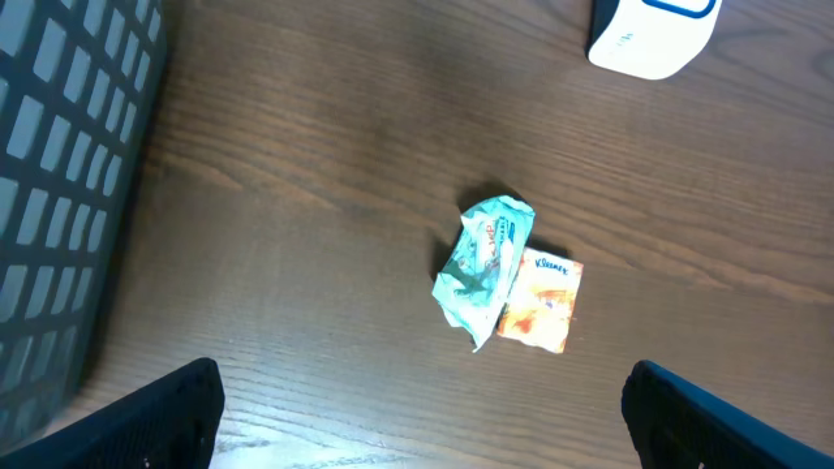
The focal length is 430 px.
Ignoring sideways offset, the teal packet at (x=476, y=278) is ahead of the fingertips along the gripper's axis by 202 millimeters.
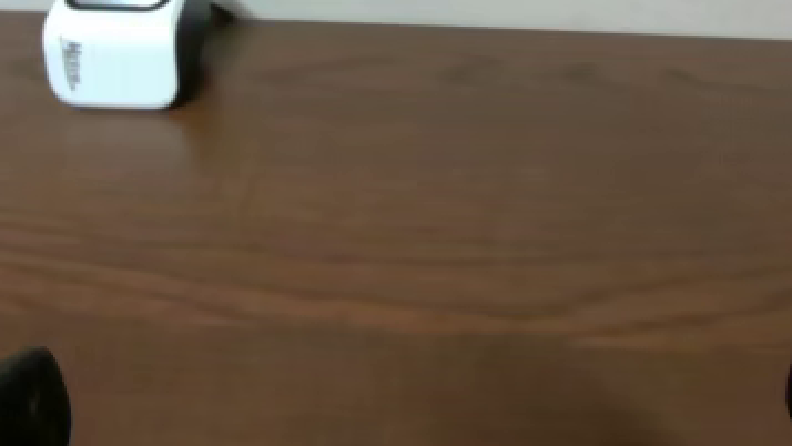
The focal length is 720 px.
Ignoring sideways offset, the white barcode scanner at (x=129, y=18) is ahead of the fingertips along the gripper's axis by 378 millimeters.
